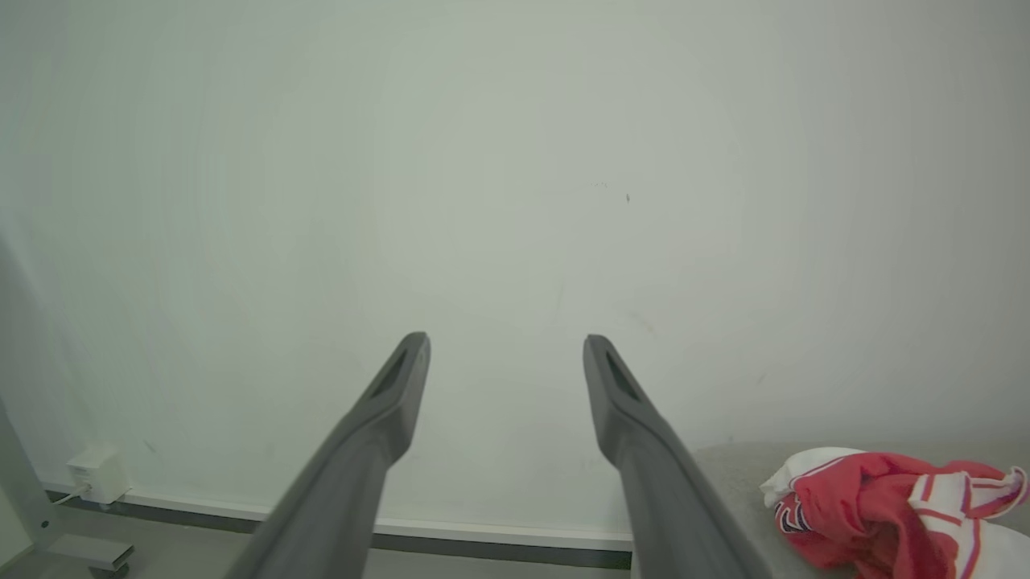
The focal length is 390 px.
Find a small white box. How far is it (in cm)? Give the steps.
Pixel: (96, 471)
Endpoints: (88, 449), (110, 503)
Span in the image = sqrt((110 - 88)^2 + (503 - 449)^2) = 58 px
True span ≈ 11.8 cm
Depth = focal length * true span / span in the image = 390 * 11.8 / 58 = 79.3 cm
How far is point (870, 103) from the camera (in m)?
0.406
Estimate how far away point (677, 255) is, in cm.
49.0
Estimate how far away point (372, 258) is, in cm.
55.2
